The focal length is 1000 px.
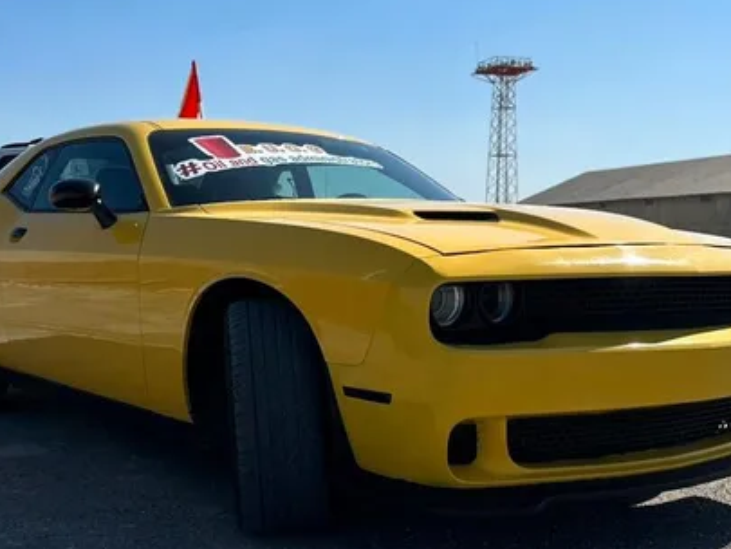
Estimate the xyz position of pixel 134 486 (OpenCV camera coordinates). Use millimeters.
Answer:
(-837, 768, 3593)

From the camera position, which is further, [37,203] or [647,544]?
[37,203]

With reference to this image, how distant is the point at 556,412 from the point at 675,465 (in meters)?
0.51

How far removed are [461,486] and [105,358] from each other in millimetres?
1670

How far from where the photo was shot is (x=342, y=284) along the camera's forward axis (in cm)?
270

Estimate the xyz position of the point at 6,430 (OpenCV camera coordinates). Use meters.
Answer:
(-1.66, 0.72, 4.56)

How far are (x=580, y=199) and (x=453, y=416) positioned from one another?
48.7 meters

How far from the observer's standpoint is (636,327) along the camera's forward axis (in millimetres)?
2792

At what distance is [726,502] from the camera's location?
3511 millimetres

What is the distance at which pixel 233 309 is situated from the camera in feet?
9.70

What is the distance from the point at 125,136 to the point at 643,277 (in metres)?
2.18

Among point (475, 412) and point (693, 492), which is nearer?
point (475, 412)

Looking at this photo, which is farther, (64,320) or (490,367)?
(64,320)

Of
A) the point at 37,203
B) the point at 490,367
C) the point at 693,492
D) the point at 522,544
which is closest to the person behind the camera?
the point at 490,367

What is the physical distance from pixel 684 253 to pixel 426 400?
3.15 ft

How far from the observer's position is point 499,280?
2.60 meters

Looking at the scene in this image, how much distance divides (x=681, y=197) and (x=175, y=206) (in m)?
42.0

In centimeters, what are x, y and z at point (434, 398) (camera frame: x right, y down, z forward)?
(17, 31, 254)

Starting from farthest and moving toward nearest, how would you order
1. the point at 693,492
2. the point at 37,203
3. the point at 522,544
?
the point at 37,203 → the point at 693,492 → the point at 522,544

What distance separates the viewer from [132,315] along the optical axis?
353 cm

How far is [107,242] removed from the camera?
370cm

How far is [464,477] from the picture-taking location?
2642mm

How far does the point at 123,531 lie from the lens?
3.06 m
